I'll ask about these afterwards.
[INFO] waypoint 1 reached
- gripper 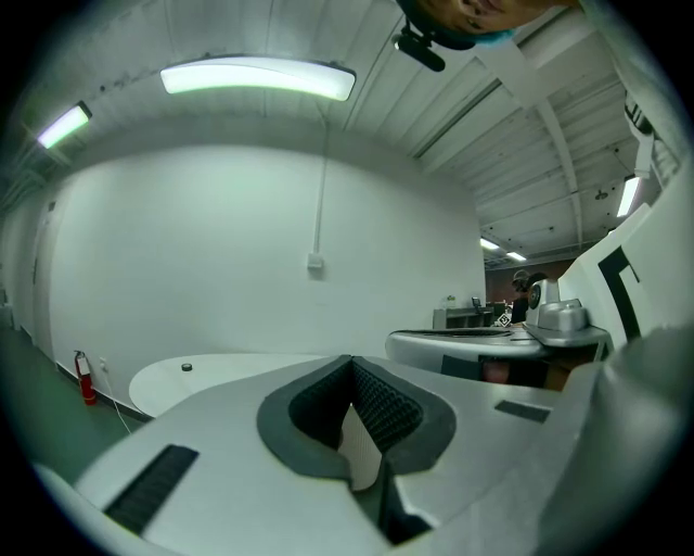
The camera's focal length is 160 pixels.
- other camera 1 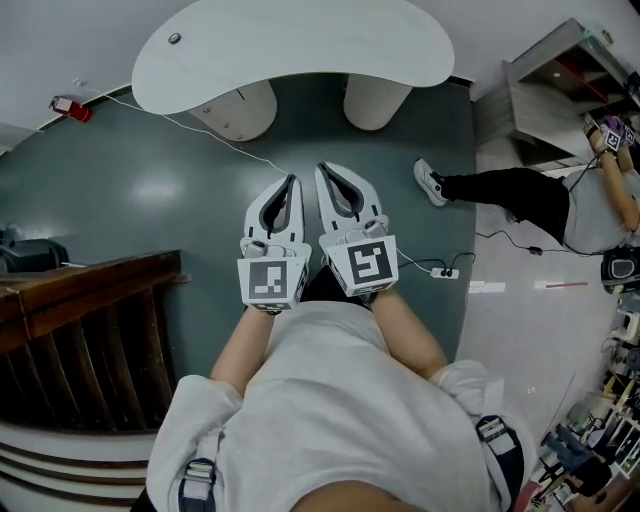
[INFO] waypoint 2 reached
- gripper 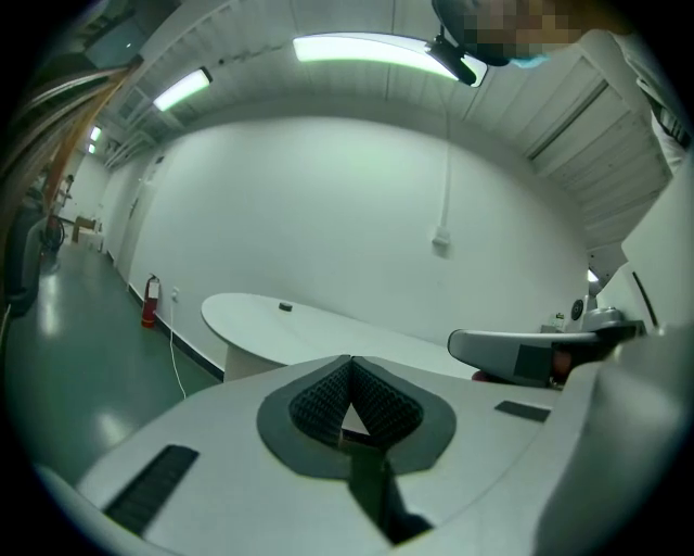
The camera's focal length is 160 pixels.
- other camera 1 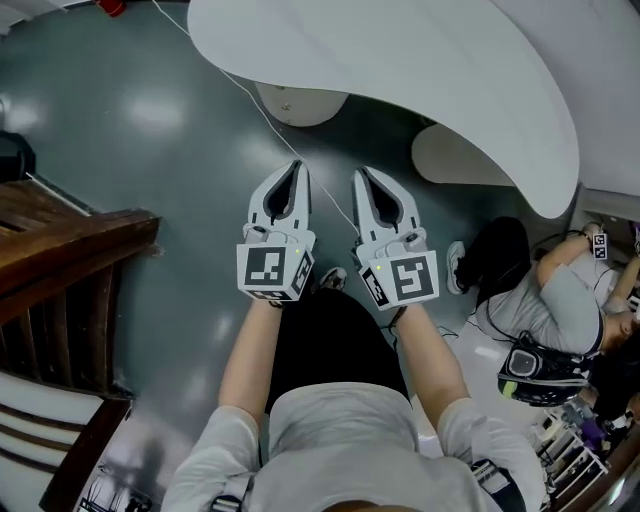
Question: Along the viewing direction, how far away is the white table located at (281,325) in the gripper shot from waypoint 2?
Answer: 409 mm

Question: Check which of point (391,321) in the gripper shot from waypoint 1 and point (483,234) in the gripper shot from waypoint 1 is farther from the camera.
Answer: Point (483,234) in the gripper shot from waypoint 1

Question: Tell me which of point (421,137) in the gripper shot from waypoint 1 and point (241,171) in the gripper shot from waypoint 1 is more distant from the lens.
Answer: Point (421,137) in the gripper shot from waypoint 1

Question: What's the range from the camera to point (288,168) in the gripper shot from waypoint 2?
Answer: 987 mm

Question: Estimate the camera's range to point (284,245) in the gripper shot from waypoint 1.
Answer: 978 mm

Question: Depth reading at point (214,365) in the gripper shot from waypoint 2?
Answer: 860 mm

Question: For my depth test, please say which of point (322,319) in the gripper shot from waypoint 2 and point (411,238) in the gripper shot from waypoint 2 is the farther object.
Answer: Point (411,238) in the gripper shot from waypoint 2

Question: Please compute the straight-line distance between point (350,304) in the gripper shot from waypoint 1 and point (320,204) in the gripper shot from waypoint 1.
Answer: 726 mm

